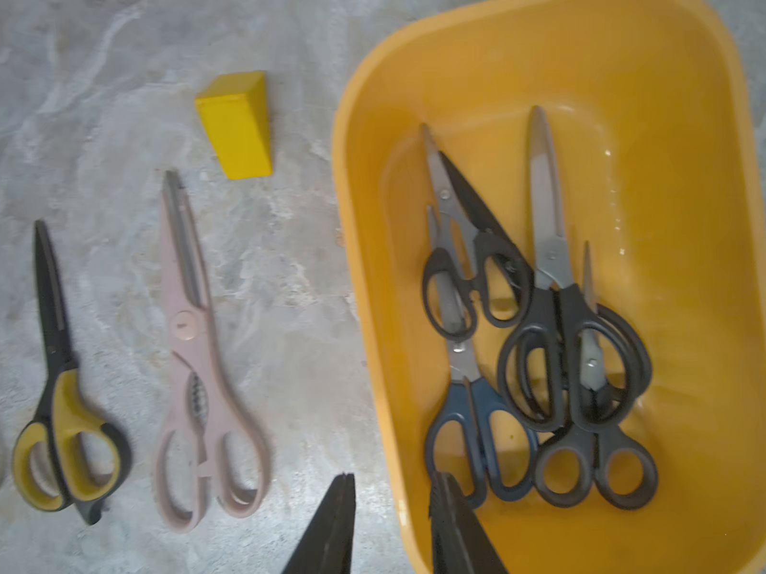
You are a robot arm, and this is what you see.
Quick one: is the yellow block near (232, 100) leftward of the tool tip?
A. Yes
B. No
A.
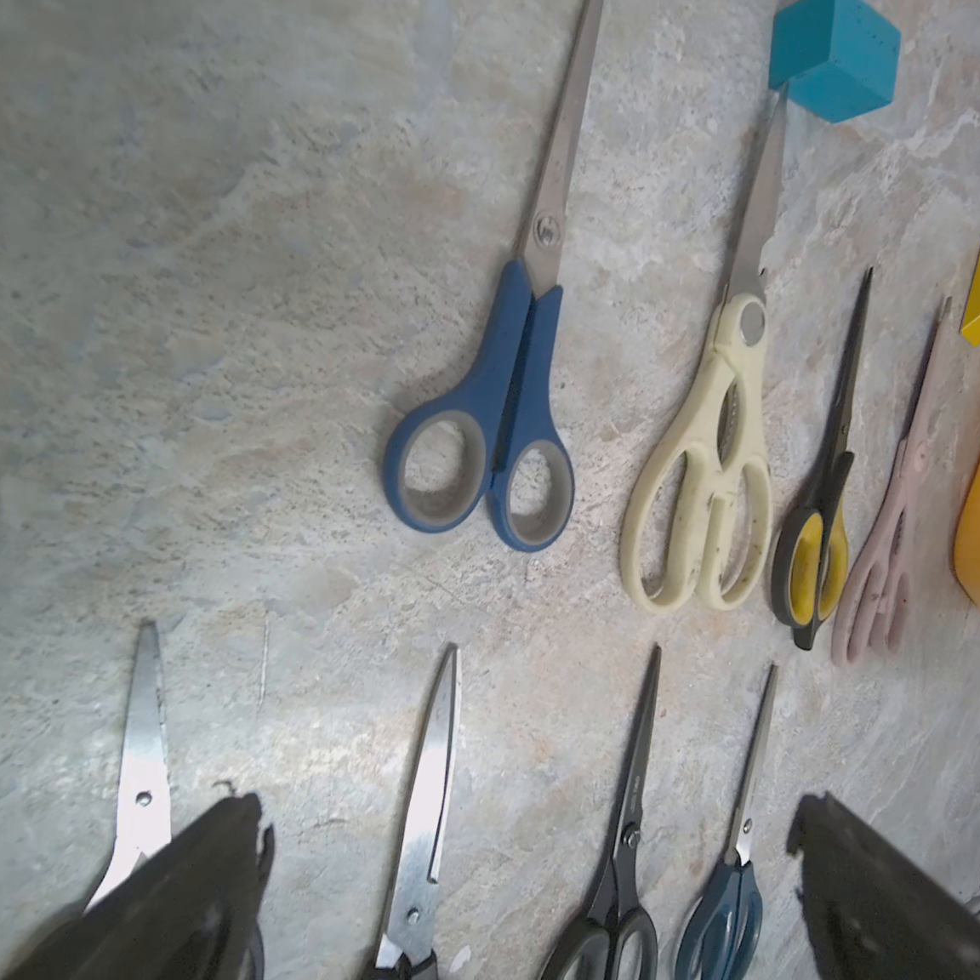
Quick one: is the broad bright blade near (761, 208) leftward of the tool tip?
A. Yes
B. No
B.
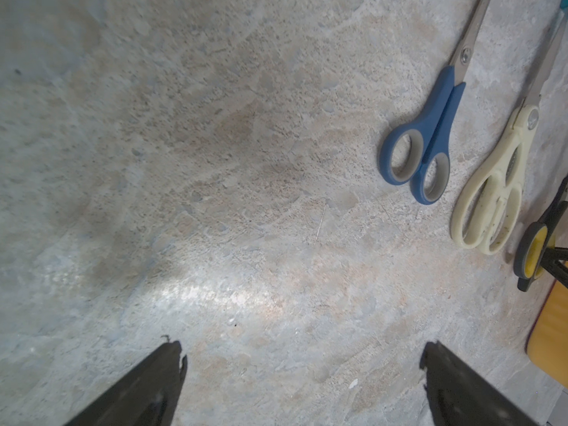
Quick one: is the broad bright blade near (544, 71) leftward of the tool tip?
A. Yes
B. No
B.
